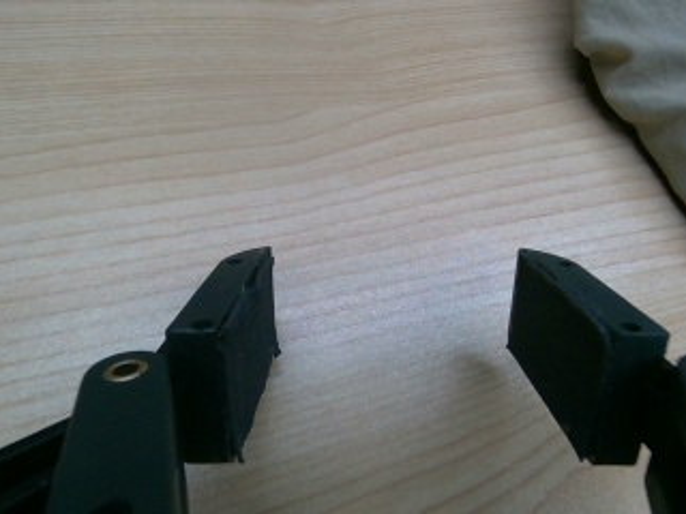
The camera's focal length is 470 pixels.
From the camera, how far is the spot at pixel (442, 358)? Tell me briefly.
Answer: The distance from the camera to the spot at pixel (442, 358) is 11.0 cm.
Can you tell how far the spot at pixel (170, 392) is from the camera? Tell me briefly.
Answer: From the viewpoint of this photo, the spot at pixel (170, 392) is 6.2 cm away.
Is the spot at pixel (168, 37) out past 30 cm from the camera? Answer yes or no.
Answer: no
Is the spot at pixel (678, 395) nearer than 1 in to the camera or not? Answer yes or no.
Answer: no
